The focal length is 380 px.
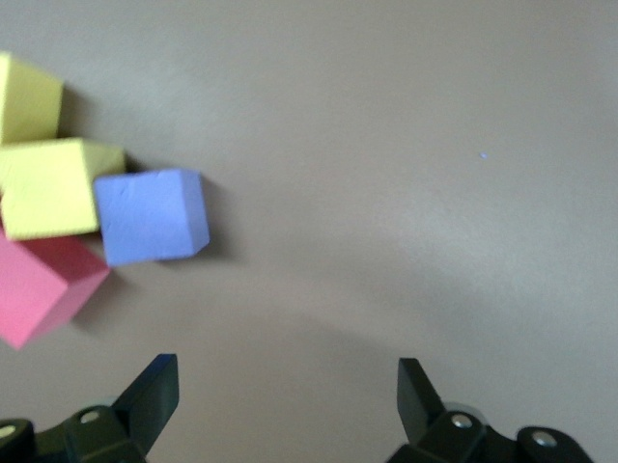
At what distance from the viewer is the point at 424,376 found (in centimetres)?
13.2

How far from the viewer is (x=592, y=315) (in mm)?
350

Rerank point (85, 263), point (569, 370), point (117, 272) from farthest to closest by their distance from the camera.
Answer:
point (569, 370) > point (117, 272) > point (85, 263)

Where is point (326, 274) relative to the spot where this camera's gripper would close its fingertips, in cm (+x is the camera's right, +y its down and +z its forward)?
(2.3, -2.8, 16.3)

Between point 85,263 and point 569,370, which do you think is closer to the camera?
point 85,263

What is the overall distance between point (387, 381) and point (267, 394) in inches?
4.34

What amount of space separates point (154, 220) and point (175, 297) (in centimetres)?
9.2

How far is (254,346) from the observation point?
0.331 metres

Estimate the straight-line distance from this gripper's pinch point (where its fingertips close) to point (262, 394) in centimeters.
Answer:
19.5

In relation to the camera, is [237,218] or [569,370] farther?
[569,370]

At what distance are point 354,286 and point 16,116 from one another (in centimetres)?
28.1

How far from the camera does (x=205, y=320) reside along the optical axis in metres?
0.325

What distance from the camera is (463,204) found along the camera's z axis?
0.327 m

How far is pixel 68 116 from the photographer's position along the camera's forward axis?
29.7cm

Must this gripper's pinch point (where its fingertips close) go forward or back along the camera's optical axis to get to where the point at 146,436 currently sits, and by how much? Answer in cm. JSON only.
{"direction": "back", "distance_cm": 4.2}

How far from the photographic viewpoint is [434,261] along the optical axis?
33.2cm

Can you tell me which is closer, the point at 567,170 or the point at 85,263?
the point at 85,263

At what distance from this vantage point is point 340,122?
0.311 meters

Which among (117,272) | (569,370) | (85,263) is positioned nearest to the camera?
(85,263)

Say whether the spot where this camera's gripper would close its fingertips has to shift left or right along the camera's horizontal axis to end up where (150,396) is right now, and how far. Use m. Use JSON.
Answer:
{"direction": "left", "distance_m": 0.044}

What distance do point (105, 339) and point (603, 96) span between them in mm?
481

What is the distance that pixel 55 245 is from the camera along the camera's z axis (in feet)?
0.921

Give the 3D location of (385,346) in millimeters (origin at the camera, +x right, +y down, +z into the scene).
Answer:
(67, 101, 340)

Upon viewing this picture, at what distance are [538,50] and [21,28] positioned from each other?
0.416 meters

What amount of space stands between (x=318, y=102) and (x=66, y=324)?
28.5 cm

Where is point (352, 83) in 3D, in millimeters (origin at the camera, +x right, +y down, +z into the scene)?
(34, -126, 308)

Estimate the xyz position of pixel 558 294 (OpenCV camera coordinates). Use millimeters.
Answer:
(229, 55, 345)
